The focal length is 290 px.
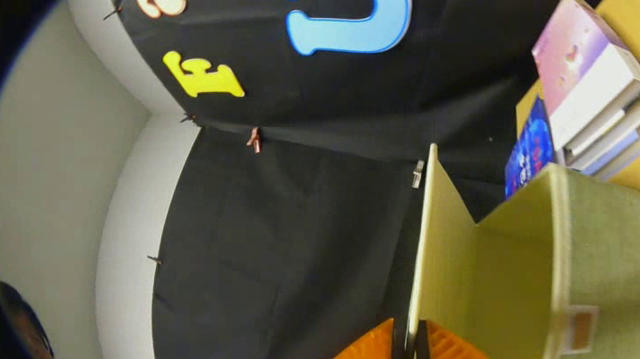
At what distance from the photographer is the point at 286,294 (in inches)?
38.18

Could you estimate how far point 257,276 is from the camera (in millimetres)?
1035

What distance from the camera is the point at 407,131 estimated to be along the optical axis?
37.81 inches

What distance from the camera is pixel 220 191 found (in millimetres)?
1276

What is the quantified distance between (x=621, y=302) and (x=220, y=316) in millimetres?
1203

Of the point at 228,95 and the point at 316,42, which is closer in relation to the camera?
the point at 316,42

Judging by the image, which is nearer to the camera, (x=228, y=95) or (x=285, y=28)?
(x=285, y=28)

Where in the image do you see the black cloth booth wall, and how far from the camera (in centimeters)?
(279, 263), 103.3 centimeters

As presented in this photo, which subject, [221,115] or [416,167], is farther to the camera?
[221,115]

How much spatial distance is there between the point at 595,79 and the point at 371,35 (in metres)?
0.536

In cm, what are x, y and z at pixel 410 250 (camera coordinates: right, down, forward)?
(29.2, 26.8, 90.8)

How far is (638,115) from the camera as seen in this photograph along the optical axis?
153mm

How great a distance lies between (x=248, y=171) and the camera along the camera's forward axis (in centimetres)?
128.1

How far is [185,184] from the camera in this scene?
1364mm

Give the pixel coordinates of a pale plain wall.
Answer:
(55, 166)

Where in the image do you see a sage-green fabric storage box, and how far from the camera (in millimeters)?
(620, 272), 102 millimeters

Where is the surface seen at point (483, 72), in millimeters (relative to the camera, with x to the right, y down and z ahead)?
(381, -320, 608)

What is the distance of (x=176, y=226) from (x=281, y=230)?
0.576 metres

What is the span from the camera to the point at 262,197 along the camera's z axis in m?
1.194

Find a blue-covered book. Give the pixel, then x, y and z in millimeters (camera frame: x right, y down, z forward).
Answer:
(531, 152), at (331, -58, 382)

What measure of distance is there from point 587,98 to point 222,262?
1.225 m
